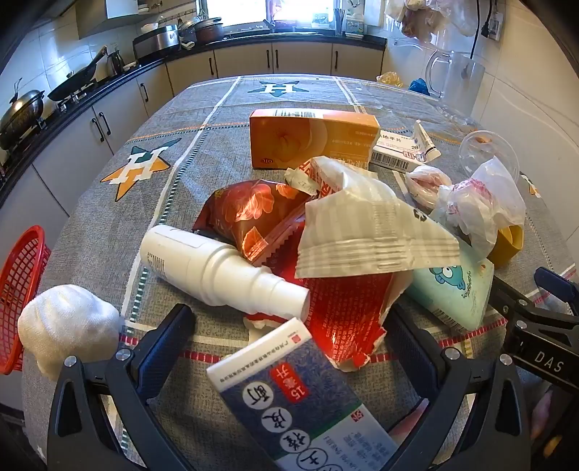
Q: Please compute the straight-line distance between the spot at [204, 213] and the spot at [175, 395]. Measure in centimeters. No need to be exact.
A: 10 cm
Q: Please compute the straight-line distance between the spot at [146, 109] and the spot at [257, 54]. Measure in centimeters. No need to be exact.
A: 75 cm
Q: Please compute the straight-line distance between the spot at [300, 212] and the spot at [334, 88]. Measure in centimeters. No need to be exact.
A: 36 cm
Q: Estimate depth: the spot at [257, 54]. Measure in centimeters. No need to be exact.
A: 101 cm
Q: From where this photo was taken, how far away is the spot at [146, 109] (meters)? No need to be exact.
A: 0.93 m
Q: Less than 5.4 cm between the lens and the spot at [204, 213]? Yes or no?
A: no
